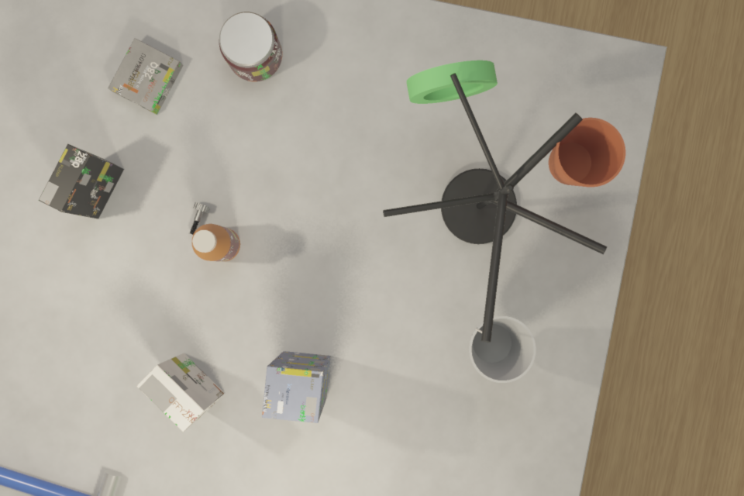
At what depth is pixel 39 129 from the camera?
1325 millimetres

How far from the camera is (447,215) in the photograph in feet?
4.292

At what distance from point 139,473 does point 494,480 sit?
21.11 inches

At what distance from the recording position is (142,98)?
1297 millimetres

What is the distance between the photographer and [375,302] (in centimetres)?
131.9

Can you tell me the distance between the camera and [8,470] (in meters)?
1.298

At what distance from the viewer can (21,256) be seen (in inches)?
51.98

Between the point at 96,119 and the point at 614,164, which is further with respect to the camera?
the point at 96,119

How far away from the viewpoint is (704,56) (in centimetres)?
199.3

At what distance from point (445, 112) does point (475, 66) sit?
29.5cm

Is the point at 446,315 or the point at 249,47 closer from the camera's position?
the point at 249,47

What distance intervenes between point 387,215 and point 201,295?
1.208 ft

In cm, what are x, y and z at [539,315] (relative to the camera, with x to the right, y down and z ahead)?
(25.5, 10.3, 131.8)

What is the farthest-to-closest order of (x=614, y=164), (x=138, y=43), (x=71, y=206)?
(x=138, y=43) > (x=71, y=206) > (x=614, y=164)

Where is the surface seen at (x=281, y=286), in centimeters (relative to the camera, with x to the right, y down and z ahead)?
(-13.7, 5.8, 131.9)

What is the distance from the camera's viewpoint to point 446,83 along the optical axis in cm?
102.6

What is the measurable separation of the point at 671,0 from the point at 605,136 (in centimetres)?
108.0
